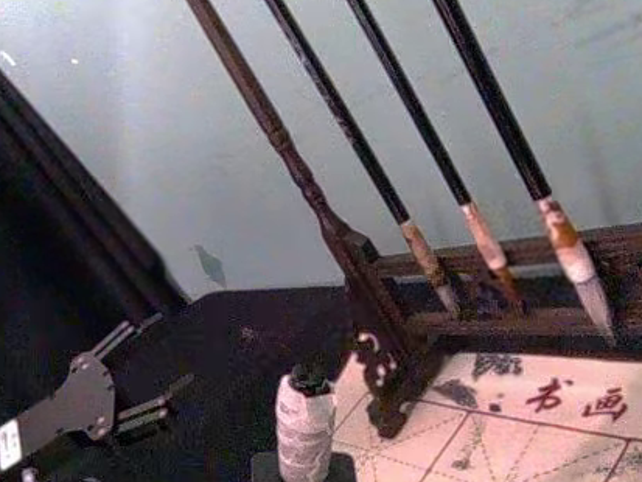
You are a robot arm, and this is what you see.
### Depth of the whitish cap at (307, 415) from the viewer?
131 mm

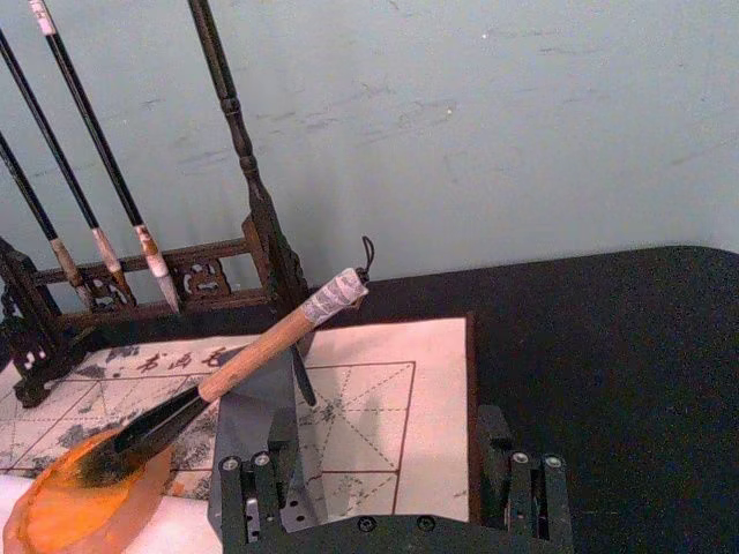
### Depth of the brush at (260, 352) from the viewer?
235 mm

